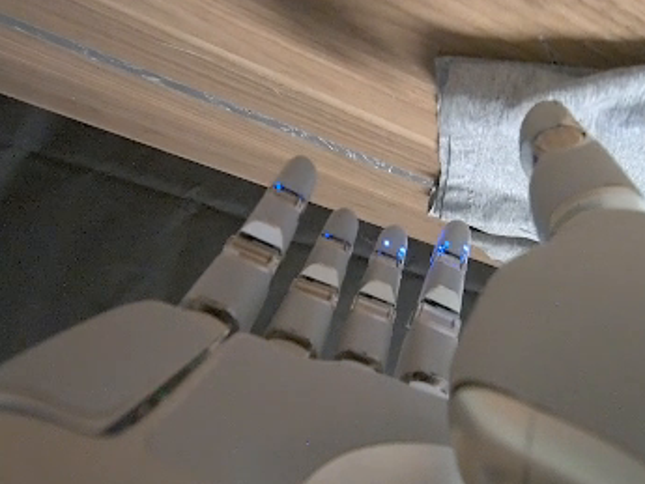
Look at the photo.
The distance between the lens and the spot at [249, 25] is 22.3 cm.
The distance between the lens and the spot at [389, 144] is 30.9 cm.
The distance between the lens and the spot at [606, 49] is 14.6 cm.
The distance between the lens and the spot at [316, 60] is 23.2 cm.
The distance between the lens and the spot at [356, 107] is 26.8 cm.
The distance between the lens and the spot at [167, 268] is 58.2 cm.
